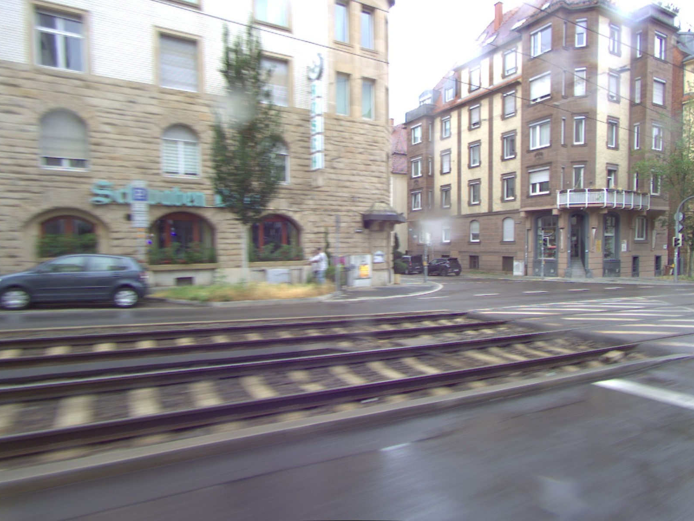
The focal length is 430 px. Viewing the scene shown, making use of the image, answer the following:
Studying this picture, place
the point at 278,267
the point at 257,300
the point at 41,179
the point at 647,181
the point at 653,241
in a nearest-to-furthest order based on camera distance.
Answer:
the point at 257,300 < the point at 41,179 < the point at 278,267 < the point at 647,181 < the point at 653,241

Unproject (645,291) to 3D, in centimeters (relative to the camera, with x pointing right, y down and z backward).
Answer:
(1262, 127, -1784)

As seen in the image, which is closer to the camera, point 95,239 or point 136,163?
point 136,163

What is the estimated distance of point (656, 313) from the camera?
1134 cm

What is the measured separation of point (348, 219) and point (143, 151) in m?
9.53

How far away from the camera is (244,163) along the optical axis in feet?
44.7

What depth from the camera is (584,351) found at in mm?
7163

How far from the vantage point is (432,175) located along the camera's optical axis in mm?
42559

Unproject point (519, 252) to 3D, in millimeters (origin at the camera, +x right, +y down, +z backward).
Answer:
(13716, -636, -33624)

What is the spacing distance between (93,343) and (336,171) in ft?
47.4

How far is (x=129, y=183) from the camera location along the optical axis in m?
14.0

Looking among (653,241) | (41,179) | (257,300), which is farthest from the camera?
(653,241)

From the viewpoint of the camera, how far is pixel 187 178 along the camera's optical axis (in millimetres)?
17033

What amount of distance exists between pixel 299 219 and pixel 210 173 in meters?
5.37

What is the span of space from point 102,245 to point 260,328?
33.5 feet

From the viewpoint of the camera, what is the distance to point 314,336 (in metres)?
8.01

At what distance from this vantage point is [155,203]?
47.1ft

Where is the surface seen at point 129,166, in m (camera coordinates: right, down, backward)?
(-8.09, -3.35, -16.06)

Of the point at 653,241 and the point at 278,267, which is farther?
the point at 653,241

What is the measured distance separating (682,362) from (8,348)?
34.6ft

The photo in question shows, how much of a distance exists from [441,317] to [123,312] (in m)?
8.70

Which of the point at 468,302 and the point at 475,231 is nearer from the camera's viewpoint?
the point at 468,302

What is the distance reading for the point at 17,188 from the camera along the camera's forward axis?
1448 centimetres
